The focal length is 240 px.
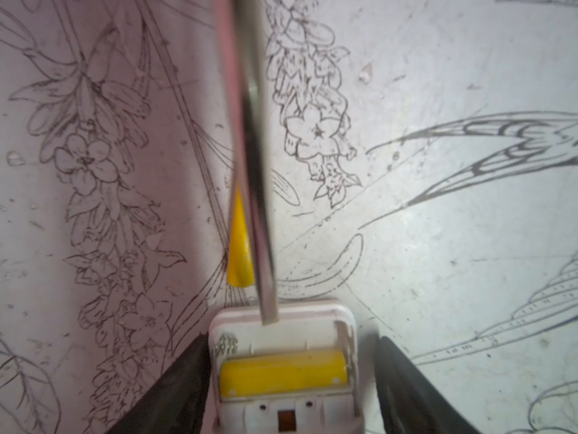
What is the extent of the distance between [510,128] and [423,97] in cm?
3.3

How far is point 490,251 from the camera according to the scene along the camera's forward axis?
0.297ft

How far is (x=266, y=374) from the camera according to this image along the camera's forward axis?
84 mm

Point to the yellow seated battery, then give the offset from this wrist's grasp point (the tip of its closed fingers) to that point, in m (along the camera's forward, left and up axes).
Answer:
(282, 375), offset (-0.011, 0.002, -0.001)

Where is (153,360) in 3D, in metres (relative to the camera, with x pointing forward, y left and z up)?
(0.100, 0.055, -0.054)

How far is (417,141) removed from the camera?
0.086 meters

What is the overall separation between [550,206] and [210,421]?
15.2 centimetres

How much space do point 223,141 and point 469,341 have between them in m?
0.118

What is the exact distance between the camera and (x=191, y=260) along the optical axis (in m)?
0.094

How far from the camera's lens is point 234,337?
0.095 metres

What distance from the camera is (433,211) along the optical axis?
89 millimetres

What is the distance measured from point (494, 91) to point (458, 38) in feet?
0.070

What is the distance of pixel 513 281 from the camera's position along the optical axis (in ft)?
0.301

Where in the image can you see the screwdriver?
[251,161]

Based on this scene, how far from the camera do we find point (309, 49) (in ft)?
0.273

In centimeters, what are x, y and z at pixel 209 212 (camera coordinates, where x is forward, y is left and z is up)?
(9.2, 3.0, 0.2)
